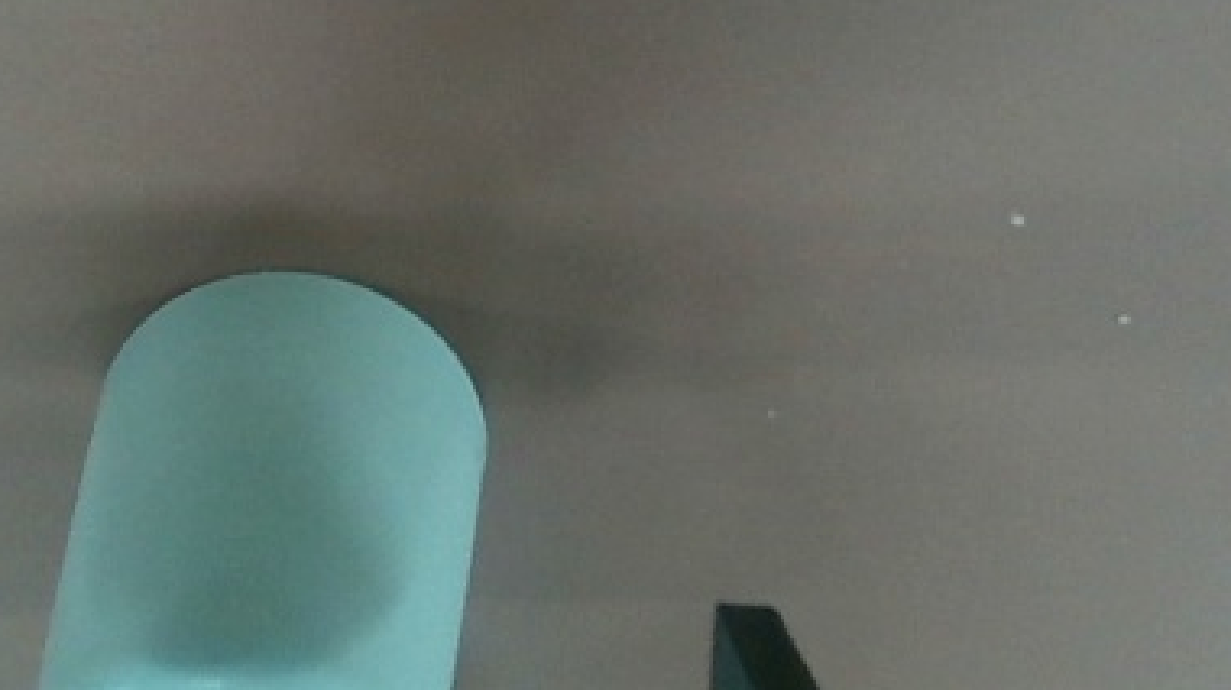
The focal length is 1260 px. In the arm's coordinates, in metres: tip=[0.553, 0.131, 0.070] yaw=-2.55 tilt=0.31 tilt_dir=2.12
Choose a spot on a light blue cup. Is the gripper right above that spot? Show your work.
Light blue cup: at (260, 591)
Going straight down, the gripper lands at: (368, 478)
Gap right in the image ≈ -0.013 m
Gap up in the image ≈ -0.002 m
Image right, in the arm's axes = (cos(yaw), sin(yaw)) = (cos(-2.55), sin(-2.55)) = (-0.830, -0.558)
Image up, in the arm's axes = (-sin(yaw), cos(yaw)) = (0.558, -0.830)
Move = gap right × image right + gap up × image up = -0.013 × (-0.830, -0.558) + (-0.002) × (0.558, -0.830) = (0.010, 0.009) m
New position = tip + move = (0.553, 0.131) + (0.010, 0.009) = (0.563, 0.140) m
Length of the move = √(0.010² + 0.009²) = 0.013 m
Lined up (within 0.02 m)? 0.013 < 0.02, so yes
